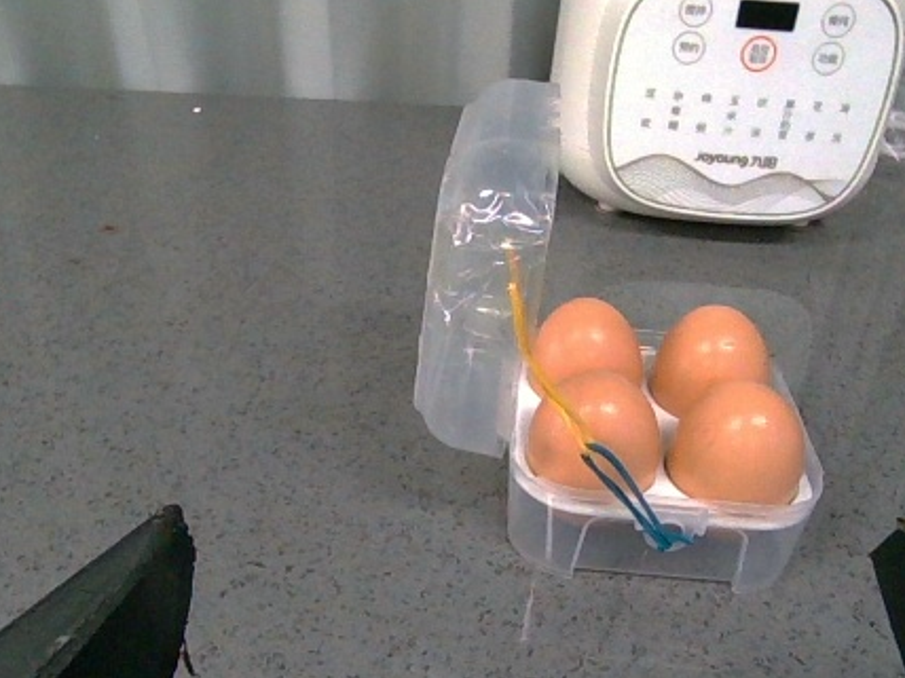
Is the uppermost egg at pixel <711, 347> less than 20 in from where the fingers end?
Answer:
yes
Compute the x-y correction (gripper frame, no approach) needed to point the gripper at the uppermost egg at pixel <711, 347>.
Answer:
3.1 in to the right; 2.8 in down
